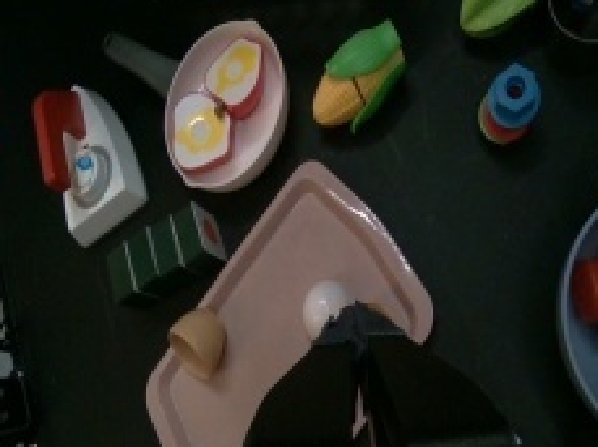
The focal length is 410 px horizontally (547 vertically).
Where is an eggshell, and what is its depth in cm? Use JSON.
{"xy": [194, 335], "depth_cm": 31.8}
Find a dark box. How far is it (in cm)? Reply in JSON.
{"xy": [163, 247], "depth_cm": 34.7}
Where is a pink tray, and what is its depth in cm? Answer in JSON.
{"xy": [215, 424], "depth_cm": 34.0}
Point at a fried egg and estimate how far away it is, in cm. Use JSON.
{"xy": [225, 95], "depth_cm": 35.6}
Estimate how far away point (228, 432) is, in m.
0.335
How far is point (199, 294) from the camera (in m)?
0.369
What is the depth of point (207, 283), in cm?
36.8
